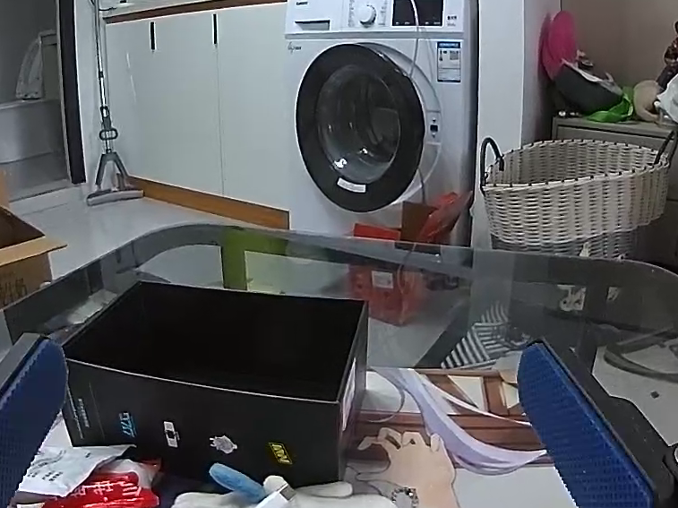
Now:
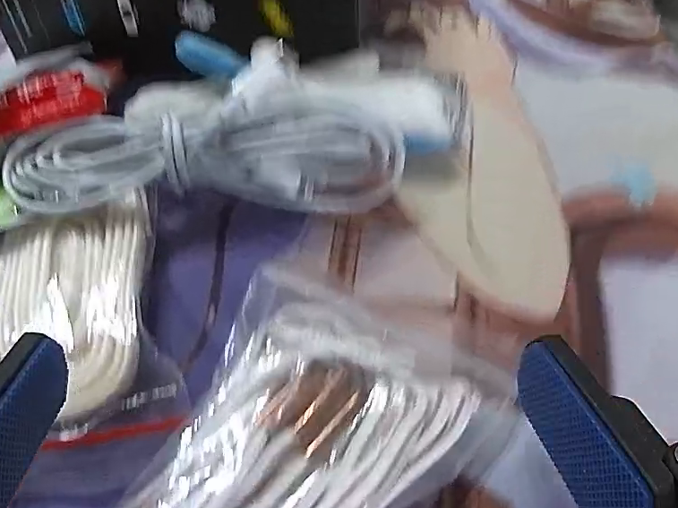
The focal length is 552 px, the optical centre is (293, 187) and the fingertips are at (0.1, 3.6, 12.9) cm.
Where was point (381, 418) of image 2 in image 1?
out of view
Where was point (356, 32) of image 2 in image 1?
[337, 465]
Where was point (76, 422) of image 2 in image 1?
out of view
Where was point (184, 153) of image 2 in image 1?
out of view
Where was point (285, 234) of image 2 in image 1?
out of view
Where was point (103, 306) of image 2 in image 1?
out of view
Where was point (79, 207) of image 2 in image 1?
out of view
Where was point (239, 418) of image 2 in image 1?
out of view
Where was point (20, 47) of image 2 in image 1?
[77, 433]
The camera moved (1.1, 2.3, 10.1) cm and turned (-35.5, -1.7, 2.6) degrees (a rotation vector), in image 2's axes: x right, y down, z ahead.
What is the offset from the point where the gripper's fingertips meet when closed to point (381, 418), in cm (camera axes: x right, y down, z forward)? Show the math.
Same point in image 1: out of view, so can't triangulate
Depth: about 11.6 cm
Right of the camera: about 2.0 cm
Down from the camera: about 5.2 cm
Offset = (right, down, depth) - fingertips = (2.0, 5.2, 11.6) - (0.1, 3.6, 12.9) = (1.9, 1.6, -1.3) cm
Between the fingers? maybe
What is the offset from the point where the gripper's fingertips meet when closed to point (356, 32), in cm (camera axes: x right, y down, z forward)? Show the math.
Same point in image 1: (337, 465)
Lens distortion: too large to triangulate
Depth: about 19.6 cm
Right of the camera: about 2.3 cm
Down from the camera: about -5.7 cm
Offset = (right, down, depth) - fingertips = (2.3, -5.7, 19.6) - (0.1, 3.6, 12.9) = (2.2, -9.3, 6.7) cm
Between the fingers? no
